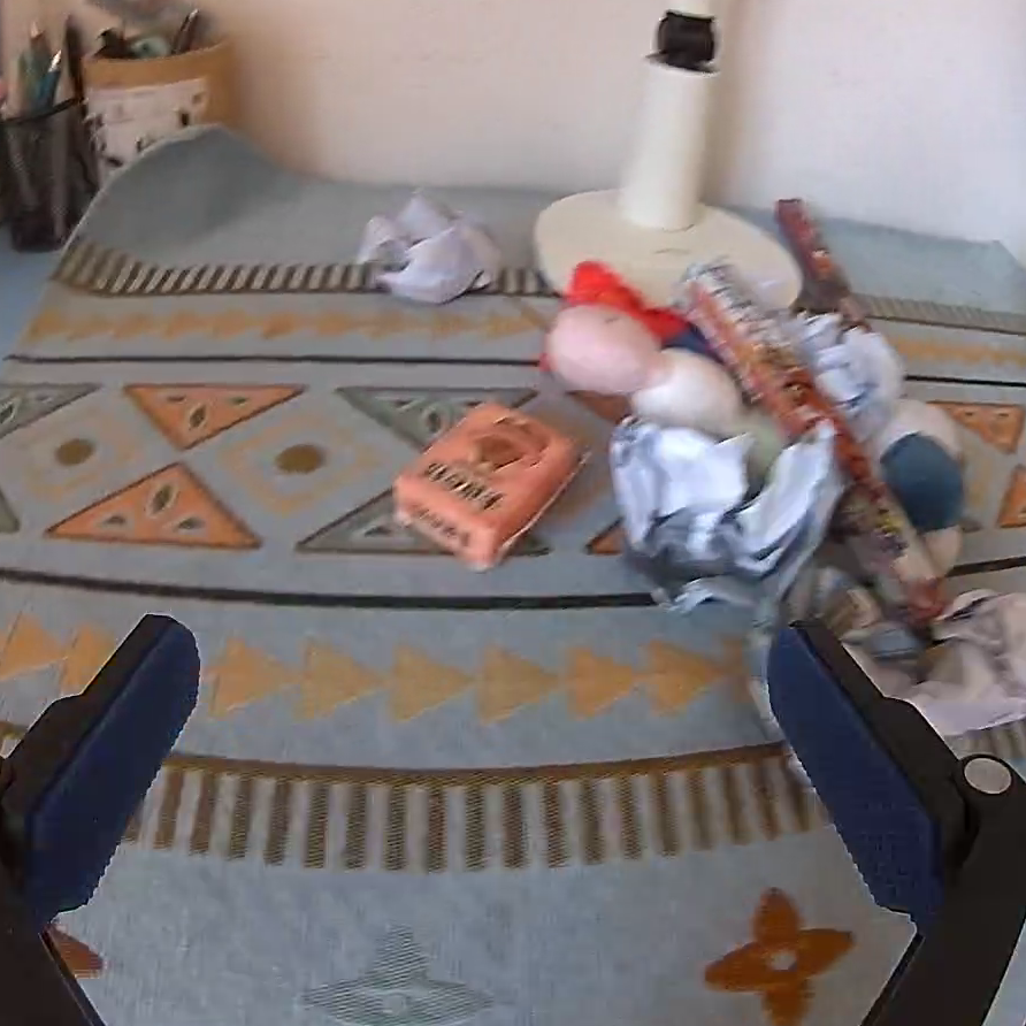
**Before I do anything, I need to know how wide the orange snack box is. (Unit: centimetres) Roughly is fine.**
6 cm

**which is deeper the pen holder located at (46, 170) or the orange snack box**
the pen holder

